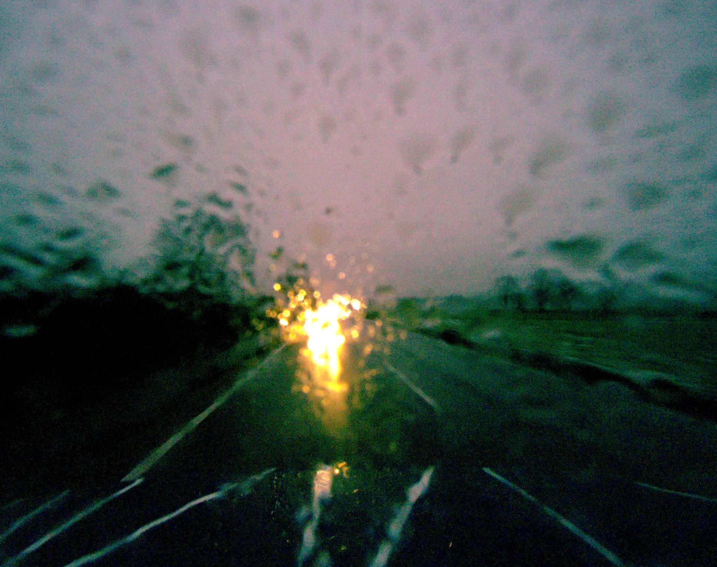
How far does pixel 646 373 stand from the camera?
12365 mm

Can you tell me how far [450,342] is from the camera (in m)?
15.4

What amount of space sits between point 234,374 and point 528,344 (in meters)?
19.2

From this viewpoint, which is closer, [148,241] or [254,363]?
[254,363]

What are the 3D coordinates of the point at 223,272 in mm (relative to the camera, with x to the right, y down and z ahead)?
(-10472, -839, 22945)

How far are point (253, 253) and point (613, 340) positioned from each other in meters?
26.9

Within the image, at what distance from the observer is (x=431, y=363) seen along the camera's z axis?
9.32 metres

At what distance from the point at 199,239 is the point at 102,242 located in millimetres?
18428

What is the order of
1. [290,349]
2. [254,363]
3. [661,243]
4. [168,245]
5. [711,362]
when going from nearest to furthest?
1. [661,243]
2. [254,363]
3. [290,349]
4. [711,362]
5. [168,245]

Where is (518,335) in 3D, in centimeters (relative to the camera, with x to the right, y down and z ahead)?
(1300, 442, 2724)

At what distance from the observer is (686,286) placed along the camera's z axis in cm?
185

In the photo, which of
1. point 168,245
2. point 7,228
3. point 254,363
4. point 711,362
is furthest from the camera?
point 168,245

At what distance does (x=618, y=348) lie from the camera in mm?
19757

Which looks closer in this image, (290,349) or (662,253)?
(662,253)

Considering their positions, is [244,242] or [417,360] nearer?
[417,360]

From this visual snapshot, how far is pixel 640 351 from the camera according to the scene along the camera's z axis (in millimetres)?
18169

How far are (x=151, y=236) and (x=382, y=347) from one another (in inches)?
797

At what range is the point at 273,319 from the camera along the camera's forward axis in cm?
3522

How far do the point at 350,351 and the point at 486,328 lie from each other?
26.7 meters

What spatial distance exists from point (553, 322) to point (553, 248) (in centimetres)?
5293

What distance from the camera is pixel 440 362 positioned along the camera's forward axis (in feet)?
31.0

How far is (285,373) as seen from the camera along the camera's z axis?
25.0ft

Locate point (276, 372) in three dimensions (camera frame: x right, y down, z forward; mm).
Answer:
(-2243, 2350, 7880)
